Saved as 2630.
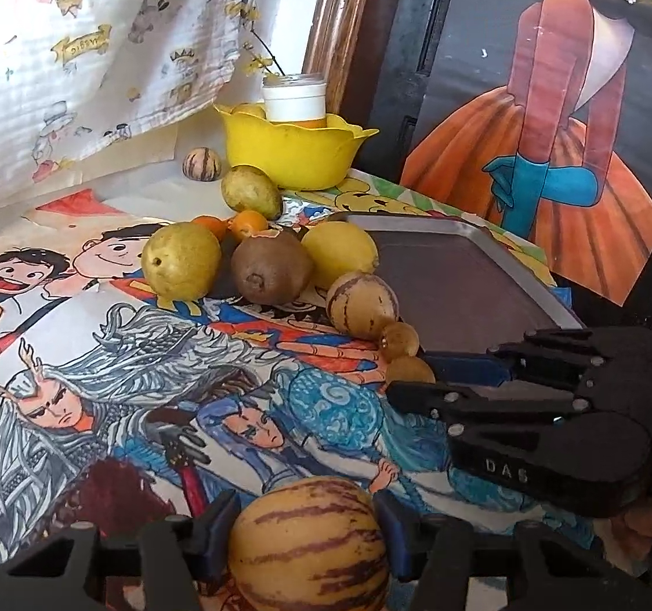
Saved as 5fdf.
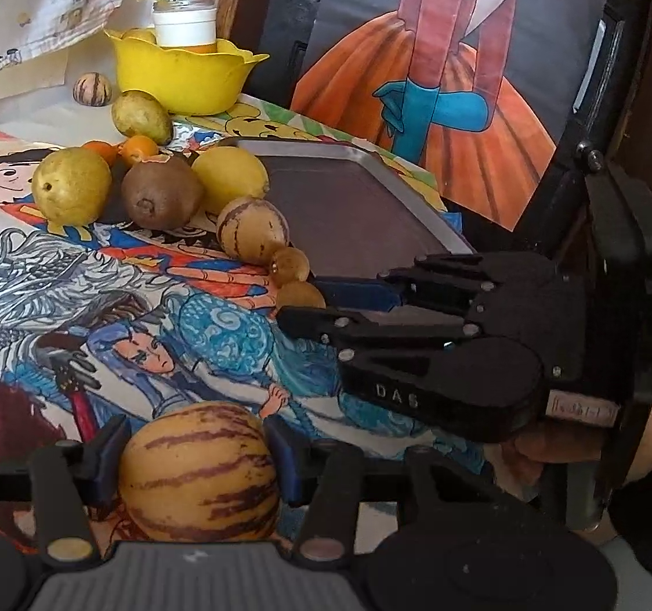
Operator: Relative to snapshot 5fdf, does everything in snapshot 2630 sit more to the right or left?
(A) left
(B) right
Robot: (B) right
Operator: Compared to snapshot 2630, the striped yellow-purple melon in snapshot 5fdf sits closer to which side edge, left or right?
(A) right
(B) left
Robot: (B) left
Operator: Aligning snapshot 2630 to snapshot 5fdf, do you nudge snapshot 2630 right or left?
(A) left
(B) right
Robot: (A) left
